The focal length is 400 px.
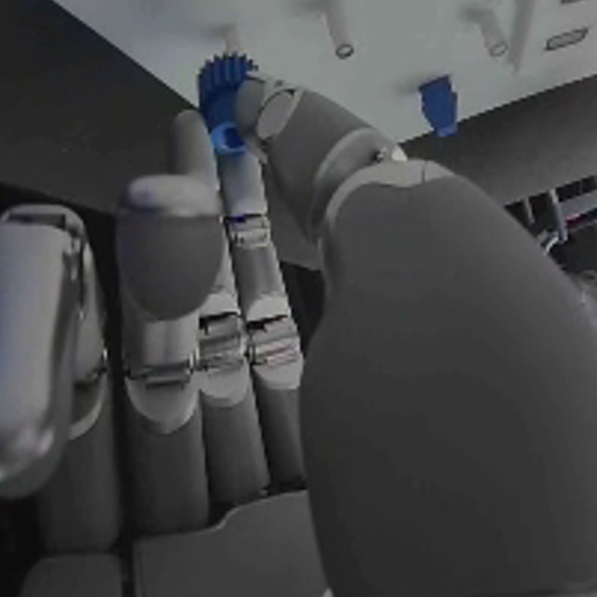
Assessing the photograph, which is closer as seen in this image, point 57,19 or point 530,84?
point 57,19

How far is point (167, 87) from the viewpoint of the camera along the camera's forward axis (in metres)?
0.169

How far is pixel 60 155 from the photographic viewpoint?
190mm

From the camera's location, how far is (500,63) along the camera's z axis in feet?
0.630

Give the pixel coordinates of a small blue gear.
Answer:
(227, 93)

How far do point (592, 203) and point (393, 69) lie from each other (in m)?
1.343

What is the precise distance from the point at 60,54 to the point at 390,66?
0.493 ft

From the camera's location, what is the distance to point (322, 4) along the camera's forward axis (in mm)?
134

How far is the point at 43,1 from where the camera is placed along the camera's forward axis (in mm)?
104

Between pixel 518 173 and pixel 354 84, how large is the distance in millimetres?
336

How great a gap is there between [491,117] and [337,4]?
18.7cm

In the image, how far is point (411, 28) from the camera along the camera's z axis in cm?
15.5

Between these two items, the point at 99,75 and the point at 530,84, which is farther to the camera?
the point at 530,84

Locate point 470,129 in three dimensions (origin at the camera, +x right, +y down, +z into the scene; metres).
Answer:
(0.134, -0.105, 0.280)

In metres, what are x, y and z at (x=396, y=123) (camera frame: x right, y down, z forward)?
(0.062, -0.090, 0.239)

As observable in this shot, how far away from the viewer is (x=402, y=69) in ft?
0.606

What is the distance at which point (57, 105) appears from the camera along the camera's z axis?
0.154 m

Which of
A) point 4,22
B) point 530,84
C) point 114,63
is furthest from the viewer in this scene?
point 530,84
